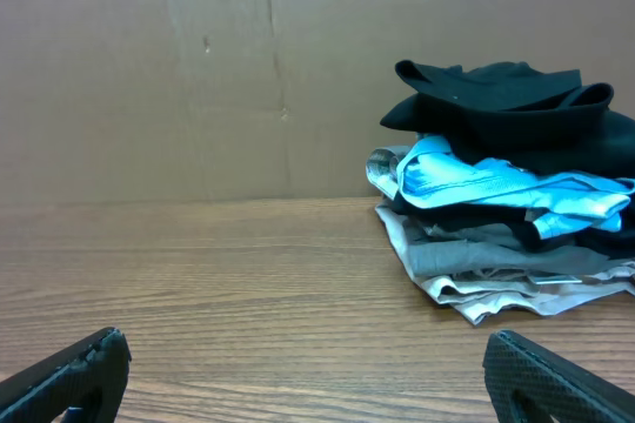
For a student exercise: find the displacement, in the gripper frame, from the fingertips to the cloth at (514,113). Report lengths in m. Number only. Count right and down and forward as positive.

[0.160, -0.017, 0.228]

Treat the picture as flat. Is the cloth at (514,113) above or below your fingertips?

above

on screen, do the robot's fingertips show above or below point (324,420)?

above

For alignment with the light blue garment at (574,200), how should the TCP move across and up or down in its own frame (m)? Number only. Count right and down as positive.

[0.224, 0.053]

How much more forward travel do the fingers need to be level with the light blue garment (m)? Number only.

0.222

